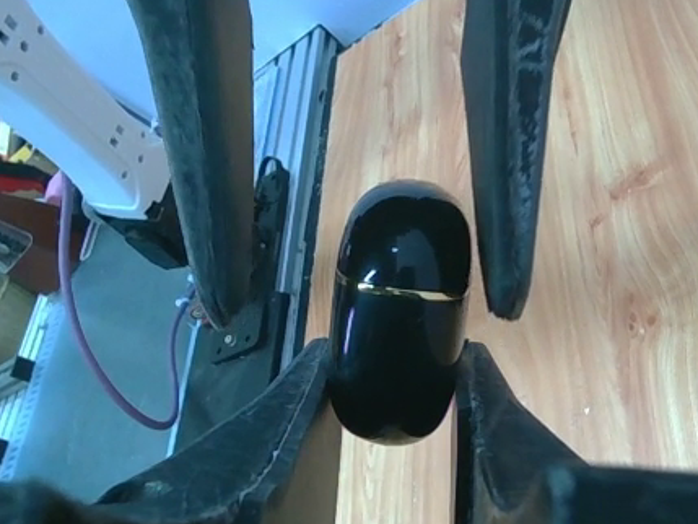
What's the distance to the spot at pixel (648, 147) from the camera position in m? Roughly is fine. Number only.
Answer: 0.41
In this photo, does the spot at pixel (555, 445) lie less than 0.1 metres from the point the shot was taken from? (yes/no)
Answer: Yes.
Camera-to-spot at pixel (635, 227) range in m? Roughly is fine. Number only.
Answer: 0.39
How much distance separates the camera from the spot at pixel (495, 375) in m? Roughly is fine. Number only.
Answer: 0.11
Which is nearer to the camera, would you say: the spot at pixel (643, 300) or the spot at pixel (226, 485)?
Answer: spot at pixel (226, 485)
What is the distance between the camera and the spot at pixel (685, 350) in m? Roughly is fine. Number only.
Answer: 0.33
